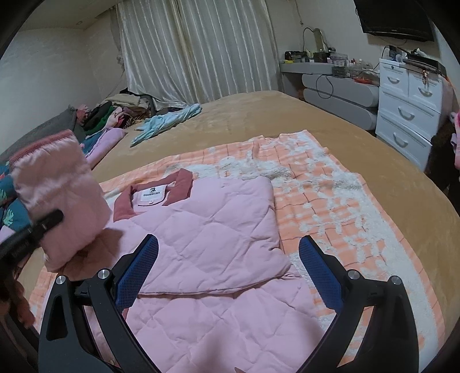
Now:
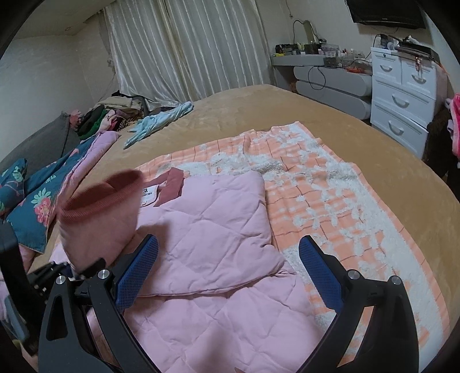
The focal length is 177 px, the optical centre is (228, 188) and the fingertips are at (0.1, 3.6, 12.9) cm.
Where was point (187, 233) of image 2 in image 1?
[198, 234]
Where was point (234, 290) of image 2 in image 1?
[242, 291]
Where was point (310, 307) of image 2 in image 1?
[314, 309]
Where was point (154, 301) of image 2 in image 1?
[161, 299]
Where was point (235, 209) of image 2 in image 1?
[246, 213]
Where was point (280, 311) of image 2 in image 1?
[285, 312]
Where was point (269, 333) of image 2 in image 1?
[275, 332]
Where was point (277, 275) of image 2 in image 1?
[283, 278]
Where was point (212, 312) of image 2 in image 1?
[219, 312]
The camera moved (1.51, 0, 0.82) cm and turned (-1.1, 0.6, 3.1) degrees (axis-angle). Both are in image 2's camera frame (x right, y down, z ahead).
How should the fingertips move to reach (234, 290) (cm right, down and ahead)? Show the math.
Same point in image 1: (242, 291)
Lens distortion: too large to triangulate
Depth by eye ≈ 19.0 cm
Right of the camera ≈ 0.8 cm
Down from the camera ≈ 12.5 cm
Offset = (right, down, depth) - fingertips = (0.8, 12.5, 19.0) - (0.1, 3.6, 12.9) = (0.7, 8.9, 6.1) cm
Is that point where the fingertips would close? no
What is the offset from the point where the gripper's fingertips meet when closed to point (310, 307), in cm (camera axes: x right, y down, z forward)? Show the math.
Same point in image 1: (314, 309)
Lens distortion: too large to triangulate
Depth by eye ≈ 15.1 cm
Right of the camera ≈ 9.3 cm
Down from the camera ≈ 13.6 cm
Offset = (right, down, depth) - fingertips = (9.3, 13.6, 15.1) - (0.1, 3.6, 12.9) = (9.2, 10.0, 2.2) cm
Is that point where the fingertips would close? no
